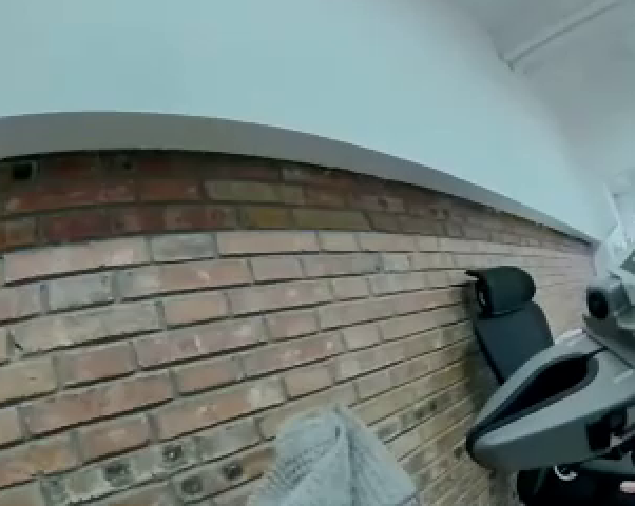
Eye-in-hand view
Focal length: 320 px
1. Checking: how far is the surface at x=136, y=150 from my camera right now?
59.4 cm
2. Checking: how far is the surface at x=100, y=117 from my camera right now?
44.2 cm
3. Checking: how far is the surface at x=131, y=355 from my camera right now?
45.3 cm
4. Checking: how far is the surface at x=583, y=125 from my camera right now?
297.3 cm
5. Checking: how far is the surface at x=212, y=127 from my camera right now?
56.1 cm
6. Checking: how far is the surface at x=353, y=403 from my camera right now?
64.3 cm
